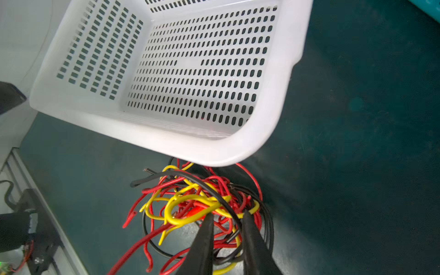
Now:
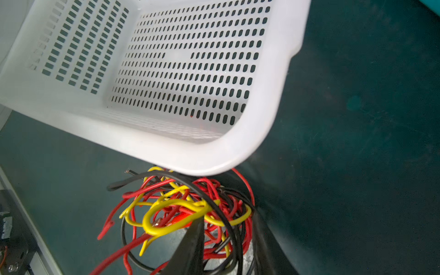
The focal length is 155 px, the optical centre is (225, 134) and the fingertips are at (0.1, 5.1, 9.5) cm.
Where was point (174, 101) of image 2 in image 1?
[186, 105]
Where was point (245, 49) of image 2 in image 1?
[252, 55]
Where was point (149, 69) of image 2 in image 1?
[162, 76]
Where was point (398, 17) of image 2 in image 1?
[398, 21]
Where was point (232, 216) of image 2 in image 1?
[242, 210]
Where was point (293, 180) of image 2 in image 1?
[299, 177]
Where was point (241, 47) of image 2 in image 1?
[248, 54]
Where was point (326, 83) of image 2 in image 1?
[329, 86]
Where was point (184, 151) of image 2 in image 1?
[202, 146]
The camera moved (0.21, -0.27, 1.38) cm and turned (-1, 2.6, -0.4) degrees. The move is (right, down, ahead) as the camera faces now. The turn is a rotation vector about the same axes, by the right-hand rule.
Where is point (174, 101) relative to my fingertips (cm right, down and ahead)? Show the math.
Same point in image 1: (186, 105)
Lens distortion: small
Without the rotation = (186, 105) rotated by (1, -2.6, 0.4) degrees = (178, 102)
Shift in x = 178 − 174 = 4 px, too small to triangulate
Depth by eye ≈ 21.7 cm
Right of the camera ≈ -7.1 cm
Down from the camera ≈ -4.3 cm
Offset = (right, down, depth) − fingertips = (-7.1, -4.3, 21.7) − (0.1, 5.1, 9.5) = (-7.2, -9.4, 12.2) cm
Would the fingertips close on that exact spot? no
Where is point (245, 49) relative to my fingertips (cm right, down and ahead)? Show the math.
Same point in image 1: (252, 55)
Lens distortion: small
Without the rotation = (252, 55) rotated by (1, -2.6, 0.4) degrees = (246, 52)
Shift in y = 52 − 49 = 3 px, too small to triangulate
Depth by eye ≈ 19.5 cm
Right of the camera ≈ 2.6 cm
Down from the camera ≈ -10.0 cm
Offset = (right, down, depth) − fingertips = (2.6, -10.0, 19.5) − (0.1, 5.1, 9.5) = (2.5, -15.1, 10.0) cm
Would the fingertips close on that exact spot? no
